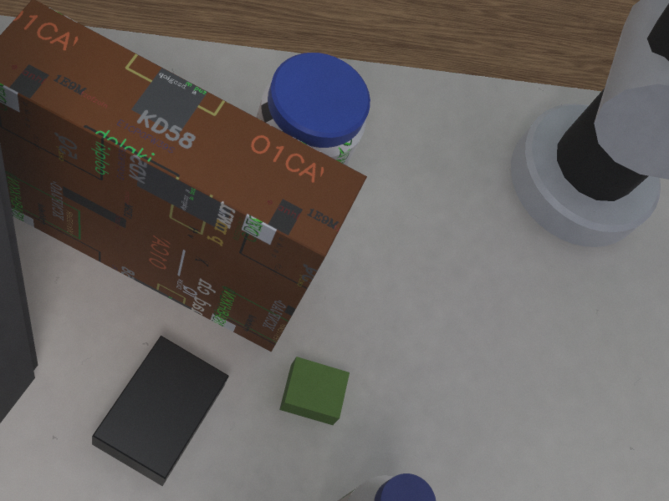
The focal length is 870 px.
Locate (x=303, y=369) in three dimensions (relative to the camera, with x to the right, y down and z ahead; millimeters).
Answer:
(-20, 78, 575)

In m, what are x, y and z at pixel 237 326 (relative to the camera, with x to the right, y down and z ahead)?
(-0.064, 0.051, 0.581)

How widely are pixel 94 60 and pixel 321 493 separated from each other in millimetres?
299

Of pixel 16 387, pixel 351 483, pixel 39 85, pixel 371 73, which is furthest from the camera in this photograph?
pixel 371 73

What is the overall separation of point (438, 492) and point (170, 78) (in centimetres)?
31.7

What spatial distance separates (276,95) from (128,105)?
0.275ft

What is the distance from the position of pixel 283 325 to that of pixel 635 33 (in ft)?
1.003

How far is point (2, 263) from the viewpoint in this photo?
0.380m

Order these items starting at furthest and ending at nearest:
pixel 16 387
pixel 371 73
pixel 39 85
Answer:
pixel 371 73 > pixel 16 387 > pixel 39 85

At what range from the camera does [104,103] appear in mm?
462

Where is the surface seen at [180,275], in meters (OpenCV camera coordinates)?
(-0.097, 0.016, 0.552)

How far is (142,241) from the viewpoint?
0.535 m

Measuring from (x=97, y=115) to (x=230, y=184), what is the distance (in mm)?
78

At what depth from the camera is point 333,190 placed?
47.4 cm

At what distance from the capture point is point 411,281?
644 mm

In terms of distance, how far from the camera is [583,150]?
0.648 metres

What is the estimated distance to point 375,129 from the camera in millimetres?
694

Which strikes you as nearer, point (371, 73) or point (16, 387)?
point (16, 387)

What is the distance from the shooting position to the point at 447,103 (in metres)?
0.724

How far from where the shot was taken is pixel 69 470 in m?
0.530

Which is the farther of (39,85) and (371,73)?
(371,73)

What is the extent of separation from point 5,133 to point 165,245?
110 millimetres

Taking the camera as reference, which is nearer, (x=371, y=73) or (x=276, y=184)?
(x=276, y=184)
